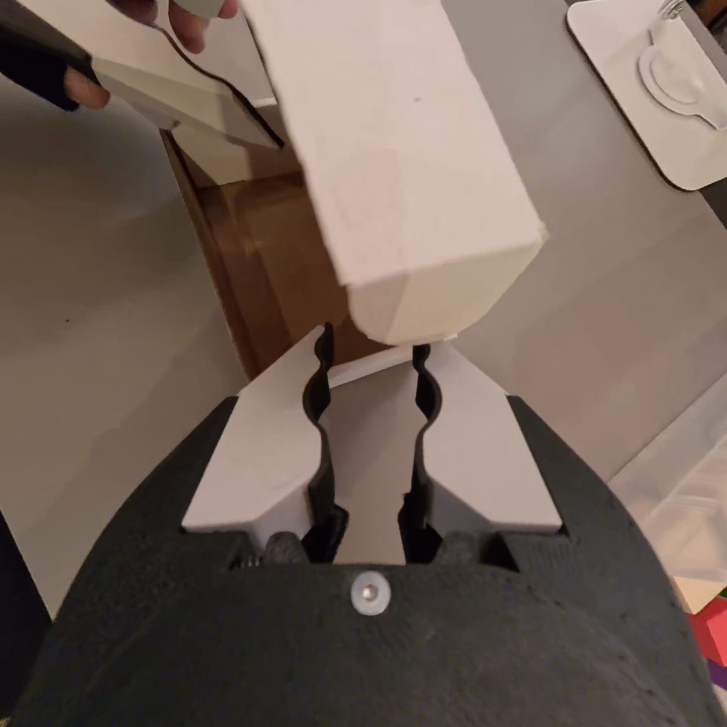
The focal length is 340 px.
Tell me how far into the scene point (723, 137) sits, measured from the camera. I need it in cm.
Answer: 33.2 cm
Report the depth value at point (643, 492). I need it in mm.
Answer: 200 mm
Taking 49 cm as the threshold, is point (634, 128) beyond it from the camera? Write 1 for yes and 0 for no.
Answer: 0
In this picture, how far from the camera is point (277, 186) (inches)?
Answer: 9.1 in
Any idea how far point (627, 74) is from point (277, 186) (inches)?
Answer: 14.8 in
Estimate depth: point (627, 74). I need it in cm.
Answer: 32.4 cm
